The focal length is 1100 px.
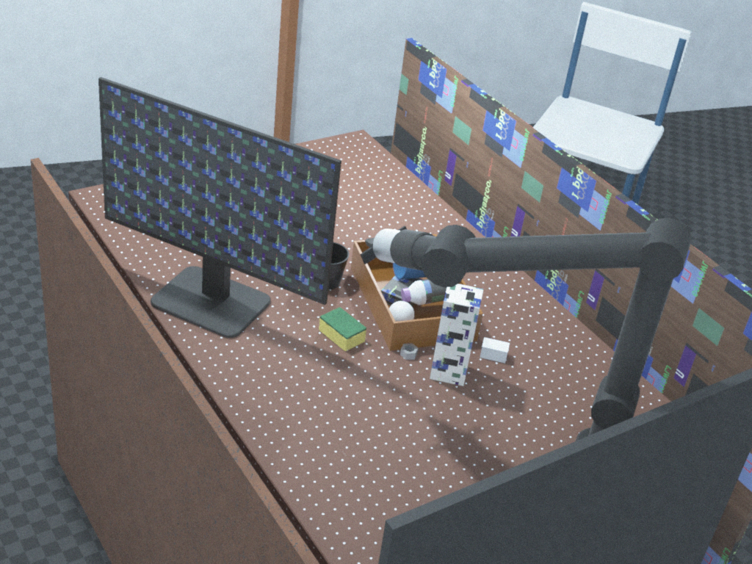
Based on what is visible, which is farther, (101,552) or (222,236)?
(101,552)

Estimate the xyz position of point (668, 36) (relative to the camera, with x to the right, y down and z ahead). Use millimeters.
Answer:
(1088, -914, 4084)

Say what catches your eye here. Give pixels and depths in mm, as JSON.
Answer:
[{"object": "nut", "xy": [411, 352], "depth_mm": 2293}, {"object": "box", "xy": [456, 333], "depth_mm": 2176}]

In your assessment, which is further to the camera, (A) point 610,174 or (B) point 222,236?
(A) point 610,174

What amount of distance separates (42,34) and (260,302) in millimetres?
2216

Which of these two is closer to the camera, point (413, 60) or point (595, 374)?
point (595, 374)

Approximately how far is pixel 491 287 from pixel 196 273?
0.67 meters

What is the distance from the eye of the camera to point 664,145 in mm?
5131

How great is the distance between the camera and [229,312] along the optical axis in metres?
2.34

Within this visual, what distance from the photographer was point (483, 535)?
1.75 meters

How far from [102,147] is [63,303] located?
1.722 ft

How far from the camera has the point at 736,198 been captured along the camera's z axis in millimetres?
4808

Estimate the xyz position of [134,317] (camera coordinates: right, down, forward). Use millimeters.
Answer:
(-478, 71, 2174)

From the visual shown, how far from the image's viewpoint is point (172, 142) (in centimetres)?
218.9

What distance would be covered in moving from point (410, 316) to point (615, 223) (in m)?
0.52

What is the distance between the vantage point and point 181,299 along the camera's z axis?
2363mm

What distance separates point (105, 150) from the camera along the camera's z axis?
228.4 centimetres

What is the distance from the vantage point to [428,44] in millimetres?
4710
